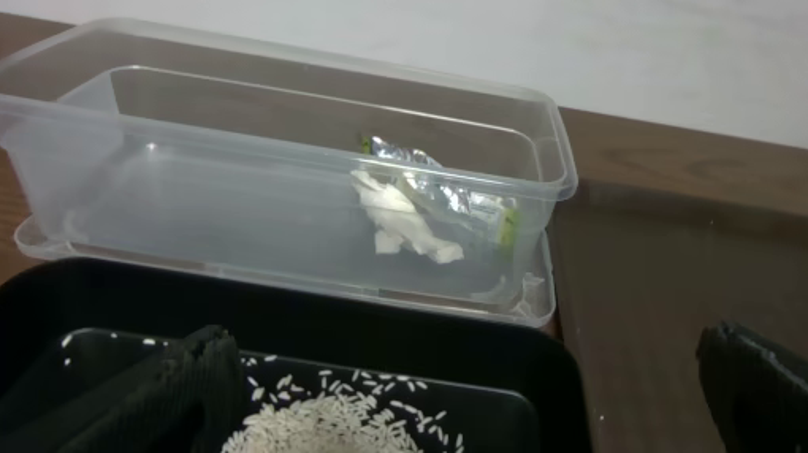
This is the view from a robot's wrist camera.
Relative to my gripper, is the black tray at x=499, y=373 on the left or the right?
Right.
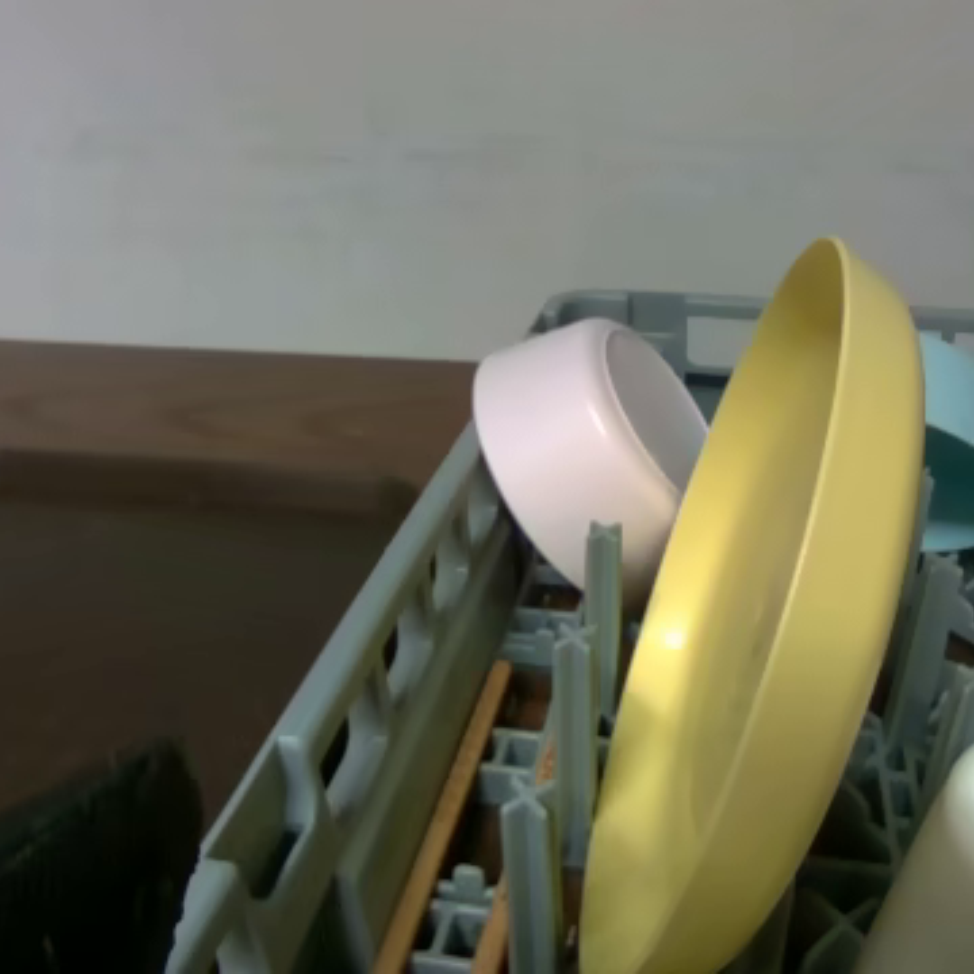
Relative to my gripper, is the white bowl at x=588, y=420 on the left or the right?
Left.
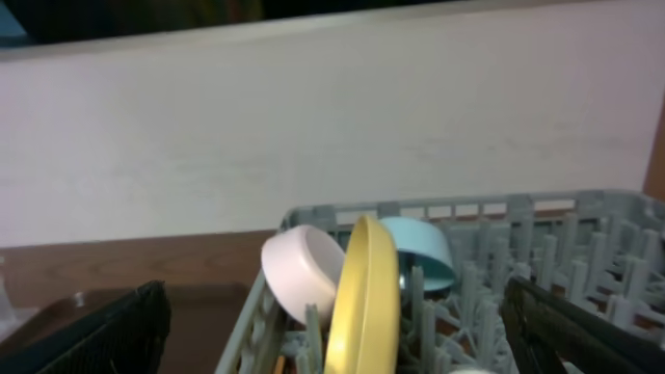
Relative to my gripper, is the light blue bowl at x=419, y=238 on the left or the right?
Right.
